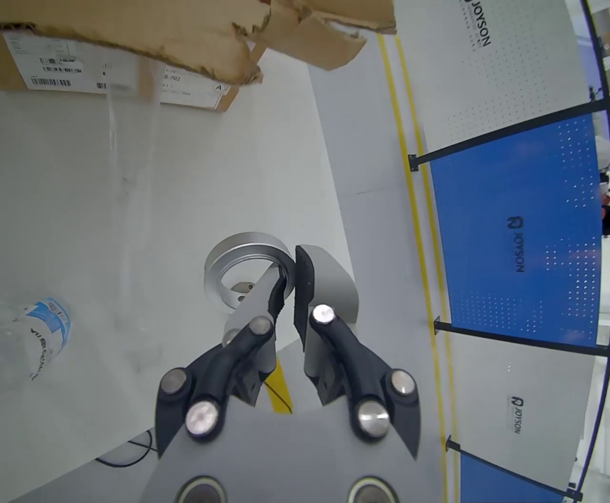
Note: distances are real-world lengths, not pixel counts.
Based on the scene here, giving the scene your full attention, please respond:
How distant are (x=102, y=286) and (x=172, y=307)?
0.245 ft

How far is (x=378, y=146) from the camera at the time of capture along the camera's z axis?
1554 mm

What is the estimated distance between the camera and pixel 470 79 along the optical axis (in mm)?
1253

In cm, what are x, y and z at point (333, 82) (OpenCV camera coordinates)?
(23.3, -102.2, 131.6)

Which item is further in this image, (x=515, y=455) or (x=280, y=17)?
(x=515, y=455)

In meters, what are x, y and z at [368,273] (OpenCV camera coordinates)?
(0.461, 0.141, 1.432)

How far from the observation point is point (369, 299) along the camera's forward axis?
4.692 ft

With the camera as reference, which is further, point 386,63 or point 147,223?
point 386,63

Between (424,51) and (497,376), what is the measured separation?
2.520 metres

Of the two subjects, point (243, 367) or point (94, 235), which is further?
point (94, 235)

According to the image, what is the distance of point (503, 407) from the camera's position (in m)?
1.769

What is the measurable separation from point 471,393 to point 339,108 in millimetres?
2579

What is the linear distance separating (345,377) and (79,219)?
0.966 feet

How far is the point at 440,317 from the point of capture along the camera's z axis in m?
1.916

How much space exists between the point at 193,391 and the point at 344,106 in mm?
1642

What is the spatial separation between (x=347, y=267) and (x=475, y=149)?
155.0 centimetres

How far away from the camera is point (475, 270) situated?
1.629 meters

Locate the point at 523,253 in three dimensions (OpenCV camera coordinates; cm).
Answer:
(146.0, 0.6, 135.3)

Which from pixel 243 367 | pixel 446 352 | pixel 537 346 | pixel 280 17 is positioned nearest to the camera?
pixel 243 367

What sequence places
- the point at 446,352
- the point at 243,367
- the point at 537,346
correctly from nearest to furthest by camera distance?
1. the point at 243,367
2. the point at 537,346
3. the point at 446,352

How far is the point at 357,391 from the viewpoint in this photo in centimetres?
6.1

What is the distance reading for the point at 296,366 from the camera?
1.143 m

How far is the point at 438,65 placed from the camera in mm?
1361
